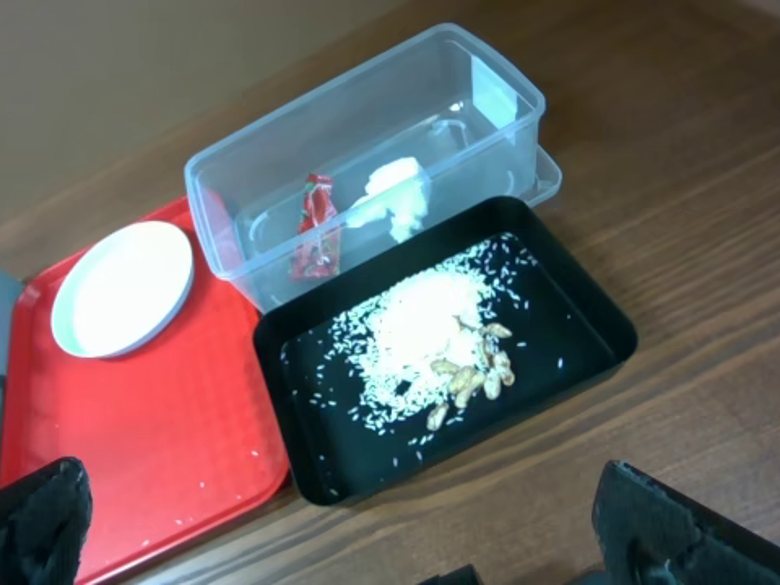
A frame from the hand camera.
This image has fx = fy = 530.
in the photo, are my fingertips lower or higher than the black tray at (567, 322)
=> lower
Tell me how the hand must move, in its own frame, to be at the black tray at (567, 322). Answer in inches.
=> right by 7.1 inches / down by 5.0 inches / forward by 11.9 inches
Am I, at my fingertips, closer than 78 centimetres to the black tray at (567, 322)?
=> yes
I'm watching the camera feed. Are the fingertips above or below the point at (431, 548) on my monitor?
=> above
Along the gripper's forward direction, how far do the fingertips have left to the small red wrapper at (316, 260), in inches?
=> approx. 14.2 inches
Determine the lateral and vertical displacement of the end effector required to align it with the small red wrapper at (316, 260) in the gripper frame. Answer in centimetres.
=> left by 2.5 centimetres / down by 9.7 centimetres
